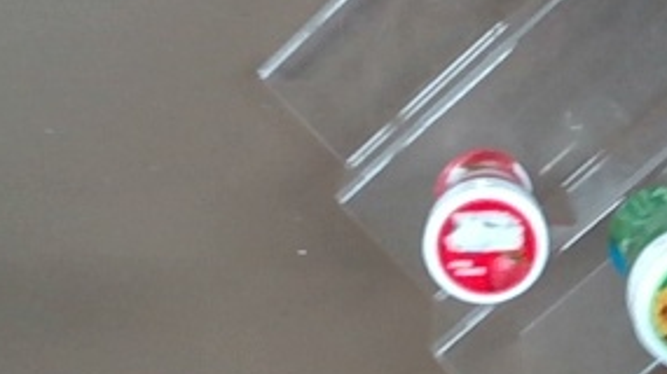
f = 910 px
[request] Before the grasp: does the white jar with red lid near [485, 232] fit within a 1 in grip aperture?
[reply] No
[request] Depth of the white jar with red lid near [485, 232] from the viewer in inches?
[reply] 15.5 in
